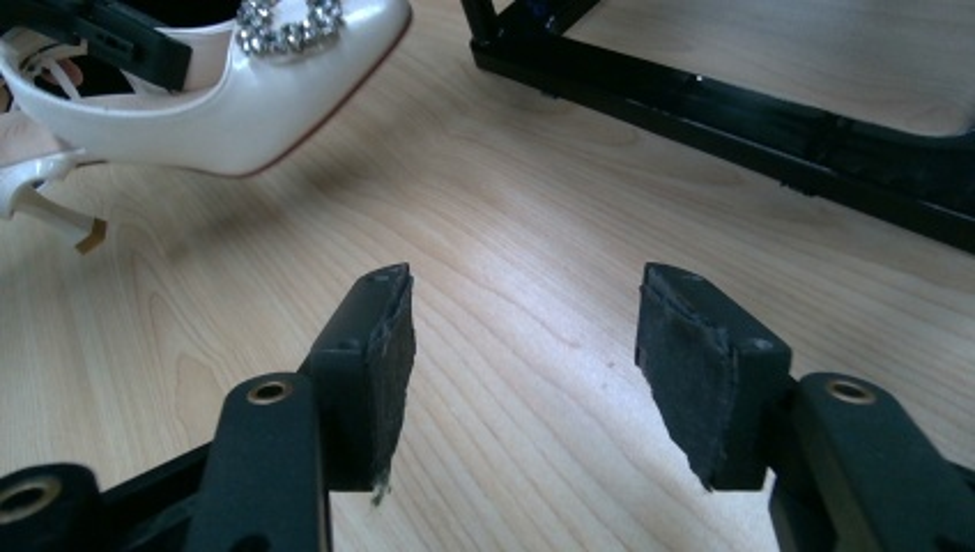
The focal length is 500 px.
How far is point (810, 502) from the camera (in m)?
0.064
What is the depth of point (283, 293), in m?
0.246
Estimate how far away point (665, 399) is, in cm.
9.1
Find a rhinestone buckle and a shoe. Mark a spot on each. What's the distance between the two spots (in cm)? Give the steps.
Rhinestone buckle: at (265, 40), depth ≈ 18.7 cm
Shoe: at (270, 81), depth ≈ 19.4 cm
Offset in the image plane ≈ 1.3 cm
Depth offset = 19.4 - 18.7 = 0.7 cm
Straight-line distance = √(offset in the image plane² + depth offset²) = √(1.3² + 0.7²) = 1.5 cm
